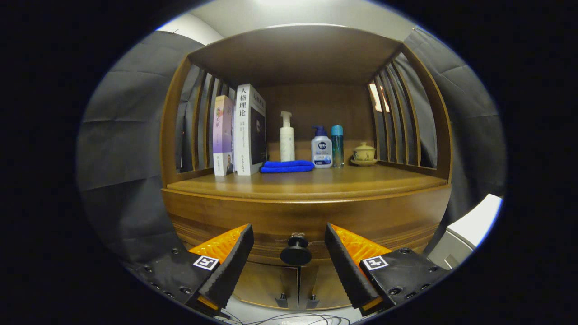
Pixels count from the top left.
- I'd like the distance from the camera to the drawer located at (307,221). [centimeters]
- about 17.7 cm
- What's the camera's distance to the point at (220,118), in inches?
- about 12.5 in
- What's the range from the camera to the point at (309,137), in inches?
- about 20.5 in
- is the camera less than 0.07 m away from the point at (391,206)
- no
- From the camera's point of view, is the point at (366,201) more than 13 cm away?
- yes
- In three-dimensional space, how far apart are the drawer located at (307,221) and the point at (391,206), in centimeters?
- about 12.2 cm
